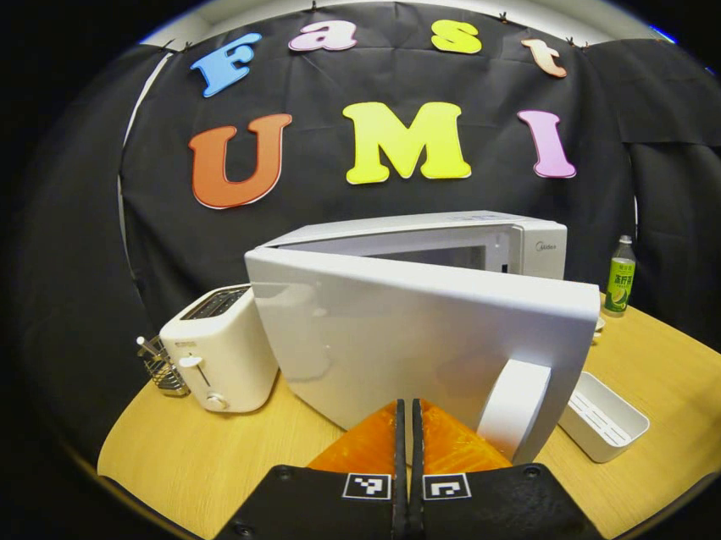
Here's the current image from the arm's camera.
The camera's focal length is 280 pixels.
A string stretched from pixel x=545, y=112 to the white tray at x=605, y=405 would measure nine hundred nineteen millimetres.
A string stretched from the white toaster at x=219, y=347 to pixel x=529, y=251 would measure three hundred ninety-one millimetres.
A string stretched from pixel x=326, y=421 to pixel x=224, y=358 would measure one hundred fifty-four millimetres.
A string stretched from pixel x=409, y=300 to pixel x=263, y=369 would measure three hundred fifteen millimetres.
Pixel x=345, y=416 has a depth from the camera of two hundred forty millimetres.
